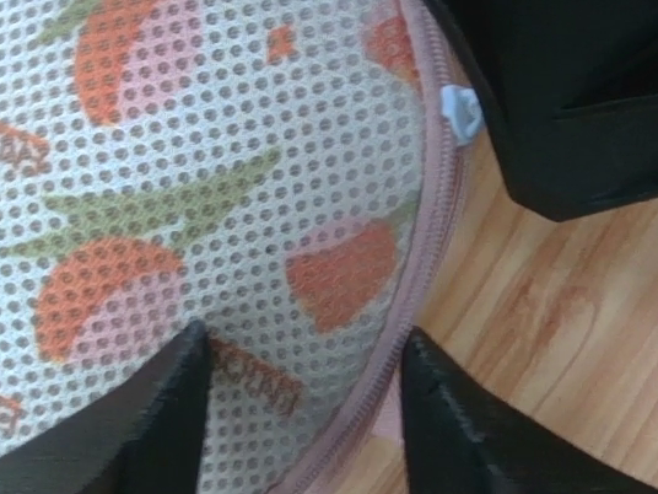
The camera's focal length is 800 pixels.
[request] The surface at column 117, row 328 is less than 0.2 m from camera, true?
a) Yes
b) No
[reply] a
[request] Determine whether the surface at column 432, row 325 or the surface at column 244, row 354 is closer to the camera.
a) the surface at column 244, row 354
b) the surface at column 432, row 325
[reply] a
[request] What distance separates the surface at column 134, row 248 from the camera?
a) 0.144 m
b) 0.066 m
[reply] a
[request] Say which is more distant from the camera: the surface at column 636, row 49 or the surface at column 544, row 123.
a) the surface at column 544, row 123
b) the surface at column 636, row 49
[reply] a
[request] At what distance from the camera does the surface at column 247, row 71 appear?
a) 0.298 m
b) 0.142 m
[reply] b
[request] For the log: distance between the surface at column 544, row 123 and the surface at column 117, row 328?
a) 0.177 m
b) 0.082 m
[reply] b
